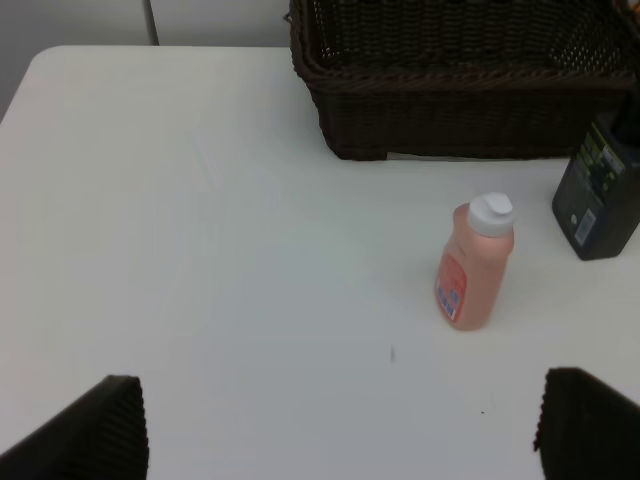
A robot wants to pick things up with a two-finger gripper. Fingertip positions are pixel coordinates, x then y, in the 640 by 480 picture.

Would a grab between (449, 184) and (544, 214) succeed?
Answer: No

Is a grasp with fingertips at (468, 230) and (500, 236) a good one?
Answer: No

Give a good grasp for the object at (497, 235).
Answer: [[437, 253], [520, 214]]

